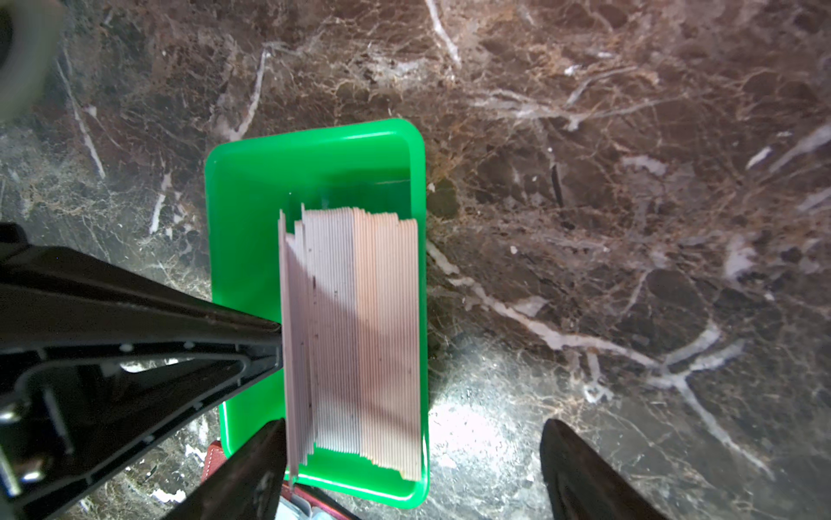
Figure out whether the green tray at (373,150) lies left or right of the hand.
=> Left, that's it.
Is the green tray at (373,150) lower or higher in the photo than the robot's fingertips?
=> The green tray at (373,150) is higher in the photo.
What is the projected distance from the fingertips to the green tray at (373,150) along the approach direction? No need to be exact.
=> Roughly 6 centimeters ahead of the tips.
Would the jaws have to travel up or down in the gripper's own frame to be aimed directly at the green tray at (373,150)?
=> You'd move up.
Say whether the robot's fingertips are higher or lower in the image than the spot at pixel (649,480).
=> In the image, the robot's fingertips appear higher than the spot at pixel (649,480).
